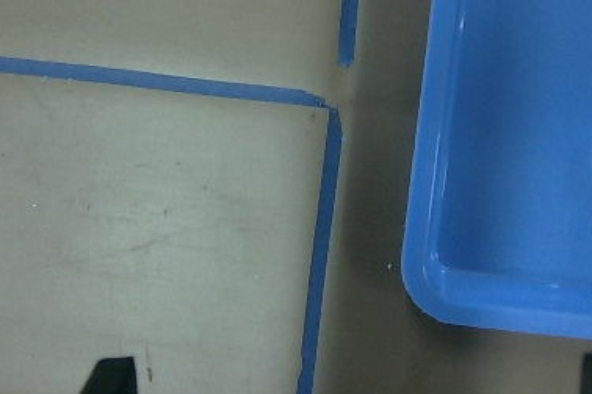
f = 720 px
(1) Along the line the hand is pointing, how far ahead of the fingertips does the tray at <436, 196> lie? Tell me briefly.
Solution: The gripper's remaining advance to be level with the tray at <436, 196> is 29.7 centimeters.
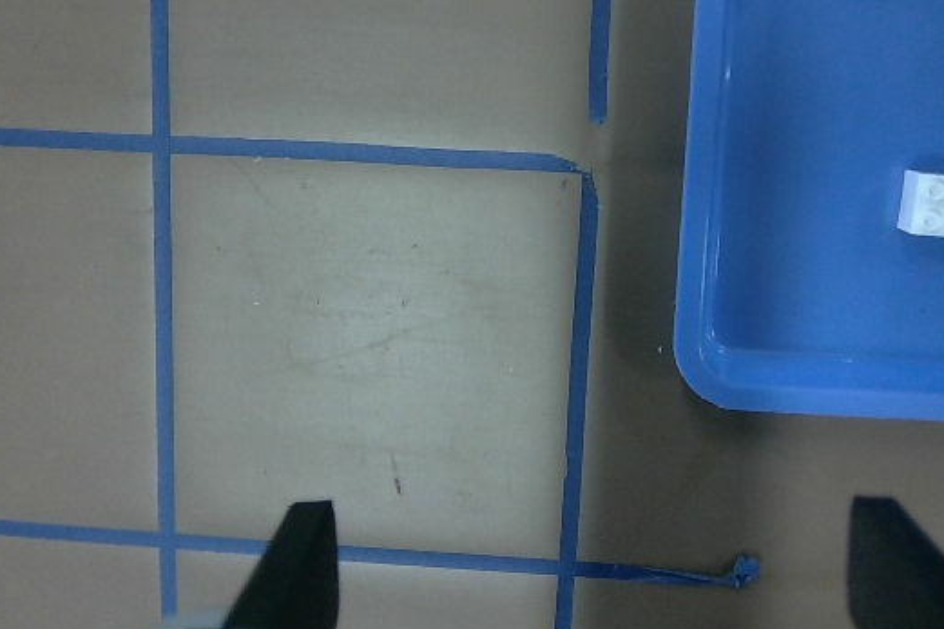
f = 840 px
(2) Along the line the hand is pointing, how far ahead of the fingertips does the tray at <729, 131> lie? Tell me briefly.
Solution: The gripper's remaining advance to be level with the tray at <729, 131> is 30.3 centimeters.
